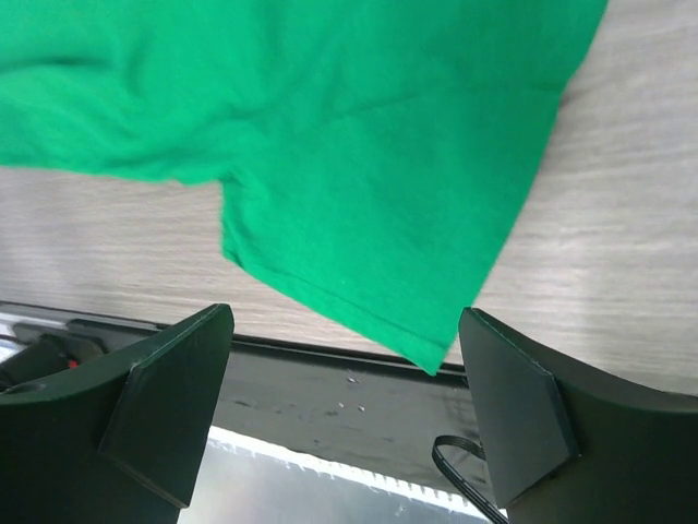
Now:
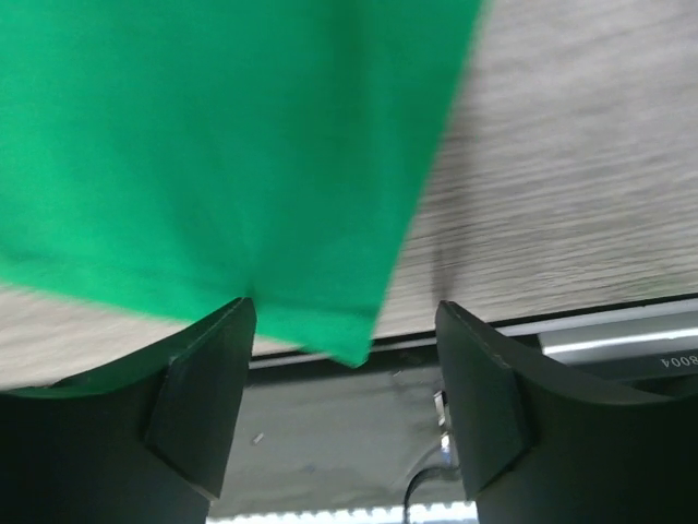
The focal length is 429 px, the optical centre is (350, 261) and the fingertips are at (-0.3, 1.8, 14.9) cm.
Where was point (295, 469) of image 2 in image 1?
[379, 437]
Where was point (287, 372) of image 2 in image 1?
[390, 370]
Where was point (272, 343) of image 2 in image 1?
[385, 350]
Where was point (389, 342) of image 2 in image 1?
[457, 369]
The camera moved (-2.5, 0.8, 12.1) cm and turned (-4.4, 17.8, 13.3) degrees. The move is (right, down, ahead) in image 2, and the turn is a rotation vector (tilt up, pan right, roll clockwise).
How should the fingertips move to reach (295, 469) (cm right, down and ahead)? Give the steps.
In image 1: (379, 437)
Lens distortion: small
Without the rotation = (379, 437) rotated by (4.4, -17.8, -13.3) degrees = (282, 406)
Disparity in y = 406 − 469 = -63 px
Pixels from centre = 406 − 261 = 145 px
Depth = (focal length × move down − pixels from centre × move ahead) / disparity = (429 × 0.8 − 145 × 12.1) / (-63) = (343.2 − 1754.5) / (-63) = -1411.3 / (-63) = 22.4 cm
Right of the camera = (x − centre x) × depth / focal length = (295 − 350) × 22.4 / 429 = -2.9 cm
Down from the camera = (y − centre y) × depth / focal length = (469 − 261) × 22.4 / 429 = 10.9 cm
Offset = (right, down, depth) − fingertips = (-2.9, 10.9, 22.4) − (-0.3, 1.8, 14.9) = (-2.6, 9.1, 7.5) cm
Between the fingers? no
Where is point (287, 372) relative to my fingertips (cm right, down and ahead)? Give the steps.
In image 1: (390, 370)
Lens distortion: small
Without the rotation = (390, 370) rotated by (4.4, -17.8, -13.3) degrees = (277, 340)
Disparity in y = 340 − 372 = -32 px
Pixels from centre = 340 − 261 = 79 px
Depth = (focal length × move down − pixels from centre × move ahead) / disparity = (429 × 0.8 − 79 × 12.1) / (-32) = (343.2 − 955.9) / (-32) = -612.7 / (-32) = 19.1 cm
Right of the camera = (x − centre x) × depth / focal length = (287 − 350) × 19.1 / 429 = -2.8 cm
Down from the camera = (y − centre y) × depth / focal length = (372 − 261) × 19.1 / 429 = 4.9 cm
Offset = (right, down, depth) − fingertips = (-2.8, 4.9, 19.1) − (-0.3, 1.8, 14.9) = (-2.5, 3.1, 4.2) cm
Between the fingers? no
